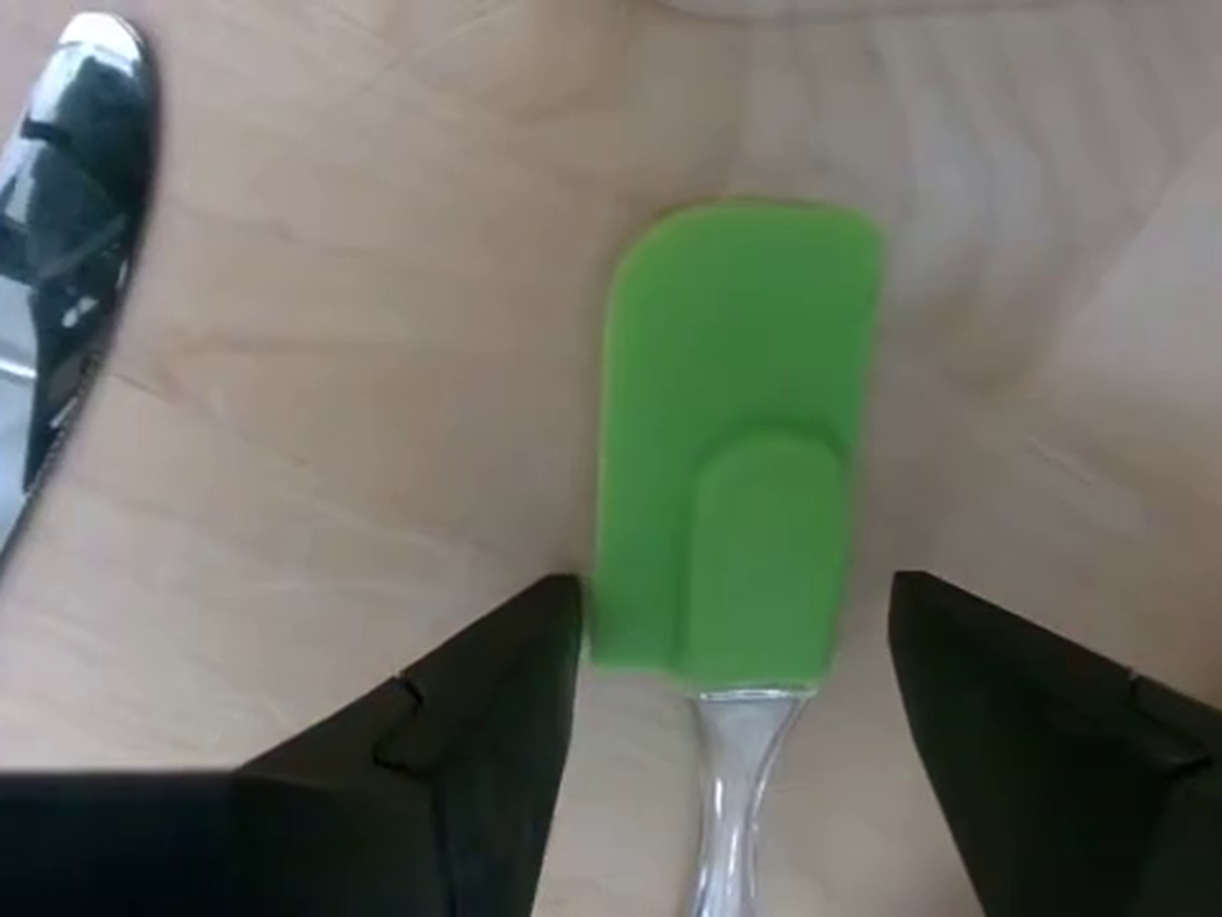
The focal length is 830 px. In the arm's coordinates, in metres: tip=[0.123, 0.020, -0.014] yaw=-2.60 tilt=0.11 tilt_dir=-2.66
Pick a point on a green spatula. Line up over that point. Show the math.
Green spatula: pixel (742, 485)
Where the gripper would land: (732, 603)
Error right in the image ≈ 0.000 m
Error up in the image ≈ 0.019 m
Image right, in the arm's axes = (cos(yaw), sin(yaw)) = (cos(-2.60), sin(-2.60)) = (-0.857, -0.516)
Image up, in the arm's axes = (-sin(yaw), cos(yaw)) = (0.516, -0.857)
Move = error right × image right + error up × image up = 0.000 × (-0.857, -0.516) + 0.019 × (0.516, -0.857) = (0.010, -0.016) m
Goal = tip + move = (0.123, 0.020) + (0.010, -0.016) = (0.133, 0.004) m
Distance to move = √(0.010² + (-0.016)²) = 0.019 m
Lined up already (within 0.02 m)? 0.019 < 0.02, so yes
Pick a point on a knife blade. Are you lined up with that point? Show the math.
Knife blade: pixel (8, 383)
Where the gripper would land: (732, 603)
Error right in the image ≈ -0.083 m
Error up in the image ≈ 0.031 m
Image right, in the arm's axes = (cos(yaw), sin(yaw)) = (cos(-2.60), sin(-2.60)) = (-0.857, -0.516)
Image up, in the arm's axes = (-sin(yaw), cos(yaw)) = (0.516, -0.857)
Move = error right × image right + error up × image up = -0.083 × (-0.857, -0.516) + 0.031 × (0.516, -0.857) = (0.087, 0.016) m
Goal = tip + move = (0.123, 0.020) + (0.087, 0.016) = (0.210, 0.036) m
Distance to move = √(0.087² + 0.016²) = 0.088 m
Lined up (within 0.02 m)? 0.088 ≥ 0.02, so no
